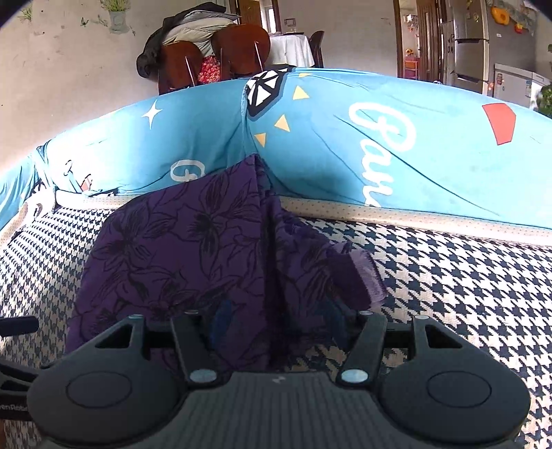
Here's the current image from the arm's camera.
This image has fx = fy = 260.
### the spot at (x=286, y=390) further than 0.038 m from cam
Yes

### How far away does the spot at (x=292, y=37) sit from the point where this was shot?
1.341 m

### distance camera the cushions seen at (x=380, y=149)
0.286 m

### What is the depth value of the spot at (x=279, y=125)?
0.312 m

